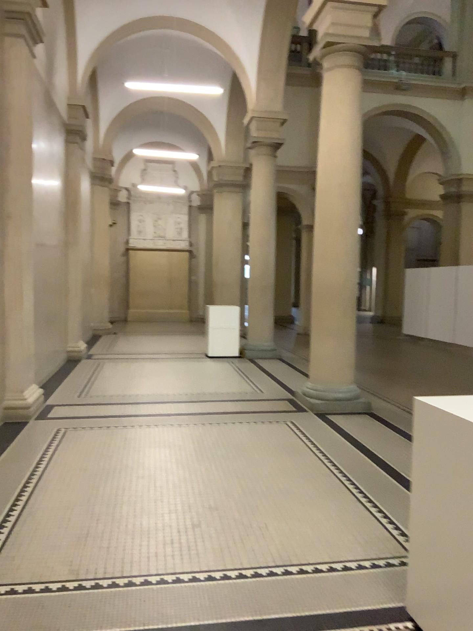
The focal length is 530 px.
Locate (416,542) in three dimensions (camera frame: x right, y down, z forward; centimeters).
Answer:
(76, 98, 225)

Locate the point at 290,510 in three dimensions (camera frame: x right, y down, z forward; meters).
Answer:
(0.35, 1.27, 3.42)

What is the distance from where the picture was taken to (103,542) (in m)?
2.96

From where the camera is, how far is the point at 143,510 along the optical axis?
3379mm

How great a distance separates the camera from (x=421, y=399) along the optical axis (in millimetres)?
2287

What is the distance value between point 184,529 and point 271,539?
1.68ft

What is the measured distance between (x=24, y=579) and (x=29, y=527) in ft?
1.85

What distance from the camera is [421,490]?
2.23 meters

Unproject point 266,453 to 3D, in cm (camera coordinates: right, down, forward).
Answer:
(24, 120, 452)

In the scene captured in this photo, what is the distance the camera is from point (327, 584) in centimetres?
260

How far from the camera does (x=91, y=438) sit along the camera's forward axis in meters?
4.79

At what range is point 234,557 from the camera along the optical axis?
2828mm

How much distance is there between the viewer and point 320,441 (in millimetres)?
4852

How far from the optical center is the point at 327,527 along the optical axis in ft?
10.5
